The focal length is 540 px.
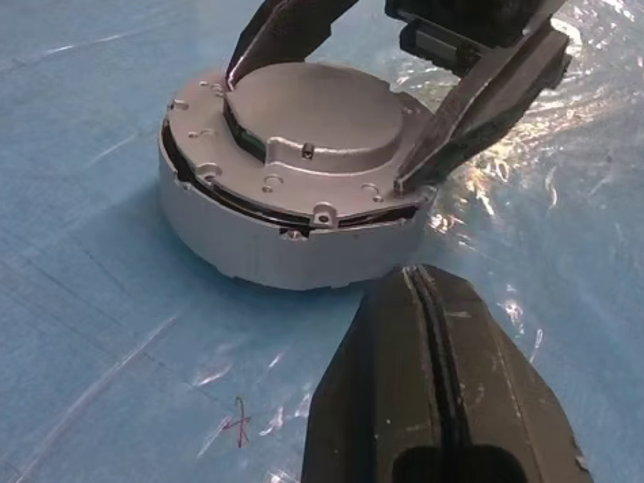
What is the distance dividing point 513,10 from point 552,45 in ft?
0.05

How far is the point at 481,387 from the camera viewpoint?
0.211ft

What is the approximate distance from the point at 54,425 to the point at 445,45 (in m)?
0.17

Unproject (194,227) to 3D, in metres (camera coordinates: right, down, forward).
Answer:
(-0.037, -0.004, 0.157)

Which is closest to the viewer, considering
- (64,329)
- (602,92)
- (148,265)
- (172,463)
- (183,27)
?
(172,463)

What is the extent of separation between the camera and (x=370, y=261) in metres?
0.16

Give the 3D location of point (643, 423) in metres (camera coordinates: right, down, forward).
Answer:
(0.103, 0.059, 0.163)

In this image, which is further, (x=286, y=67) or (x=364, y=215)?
(x=286, y=67)

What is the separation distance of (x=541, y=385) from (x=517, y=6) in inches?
5.12

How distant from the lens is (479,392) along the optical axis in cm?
6.4

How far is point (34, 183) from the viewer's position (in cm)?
19.2

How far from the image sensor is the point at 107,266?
17.2 centimetres

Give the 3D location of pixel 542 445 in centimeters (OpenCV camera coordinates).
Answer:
(2.5, 2.3, 5.9)

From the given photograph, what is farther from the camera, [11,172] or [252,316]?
[11,172]

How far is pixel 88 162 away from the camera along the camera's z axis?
8.02 inches

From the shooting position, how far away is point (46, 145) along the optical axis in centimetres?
20.7

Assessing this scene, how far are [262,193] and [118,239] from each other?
0.06 m

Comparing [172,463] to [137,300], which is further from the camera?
[137,300]

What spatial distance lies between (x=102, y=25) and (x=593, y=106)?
0.29 m

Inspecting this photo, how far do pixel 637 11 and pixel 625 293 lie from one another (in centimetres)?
43.1

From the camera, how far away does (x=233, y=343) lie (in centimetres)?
15.9

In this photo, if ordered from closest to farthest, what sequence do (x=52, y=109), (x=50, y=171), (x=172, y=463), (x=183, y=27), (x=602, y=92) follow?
(x=172, y=463)
(x=50, y=171)
(x=52, y=109)
(x=183, y=27)
(x=602, y=92)

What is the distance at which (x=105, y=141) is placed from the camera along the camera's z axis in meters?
0.21
